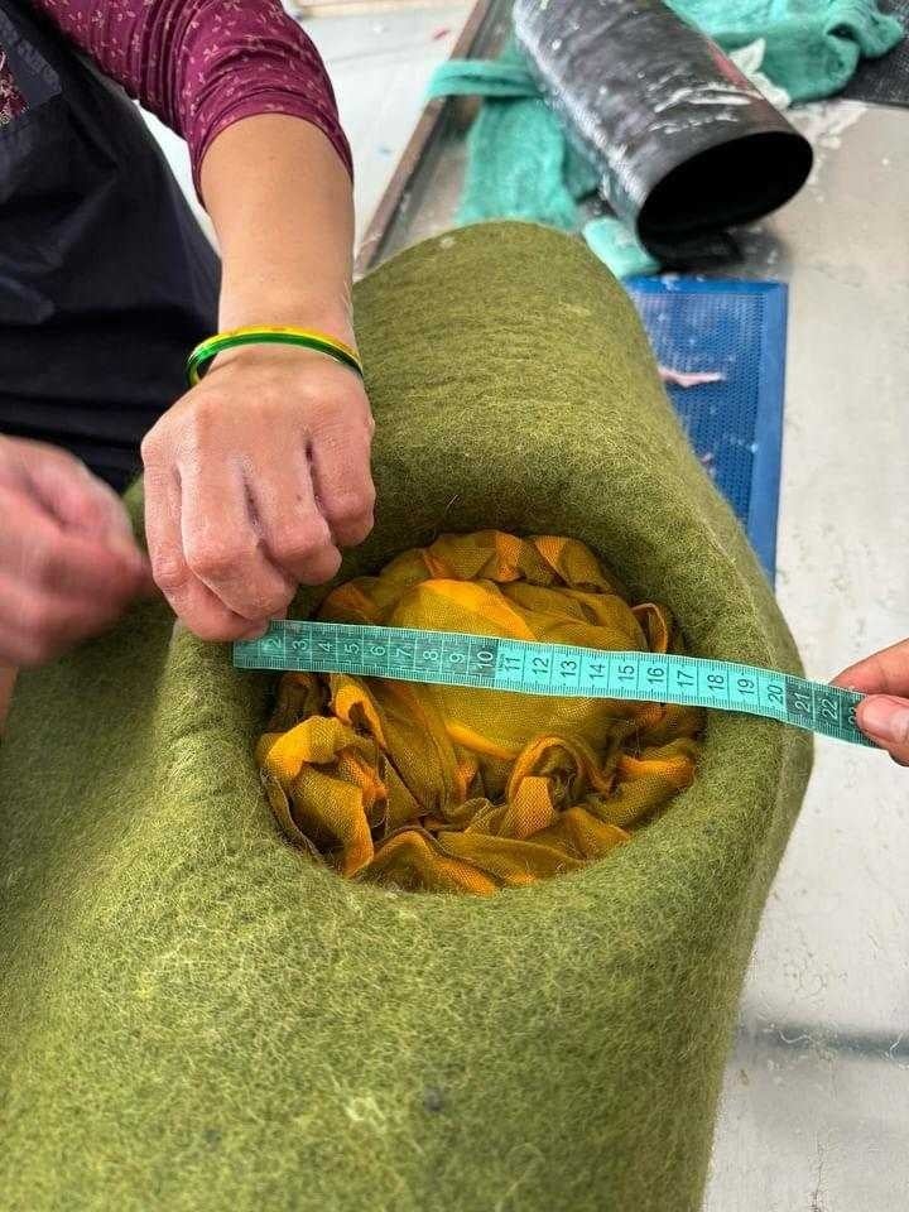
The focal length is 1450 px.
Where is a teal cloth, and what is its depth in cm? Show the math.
Location: (515, 145)
Edge pixels: (470, 59), (561, 229)
Apparent span = sqrt((561 - 470)**2 + (229 - 59)**2) = 193 px
Real span ~ 16.6 cm
Distance from the camera = focal length * real span / apparent span = 1450 * 16.6 / 193 = 124.7 cm
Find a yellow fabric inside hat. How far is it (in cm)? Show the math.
Location: (470, 740)
Edge pixels: (273, 804), (678, 649)
Apparent span = sqrt((678 - 273)**2 + (804 - 649)**2) = 434 px
Real span ~ 16.2 cm
Distance from the camera = focal length * real span / apparent span = 1450 * 16.2 / 434 = 54.1 cm
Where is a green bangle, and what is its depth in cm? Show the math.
Location: (268, 338)
Edge pixels: (192, 351), (347, 345)
Apparent span = sqrt((347 - 192)**2 + (351 - 345)**2) = 155 px
Real span ~ 5.8 cm
Distance from the camera = focal length * real span / apparent span = 1450 * 5.8 / 155 = 54.3 cm
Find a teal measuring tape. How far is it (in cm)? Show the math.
Location: (552, 672)
Edge pixels: (239, 641), (855, 702)
Apparent span = sqrt((855 - 239)**2 + (702 - 641)**2) = 619 px
Real span ~ 22.6 cm
Distance from the camera = focal length * real span / apparent span = 1450 * 22.6 / 619 = 52.9 cm
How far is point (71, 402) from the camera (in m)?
0.687
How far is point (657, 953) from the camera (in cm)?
46.2
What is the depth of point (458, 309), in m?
0.646
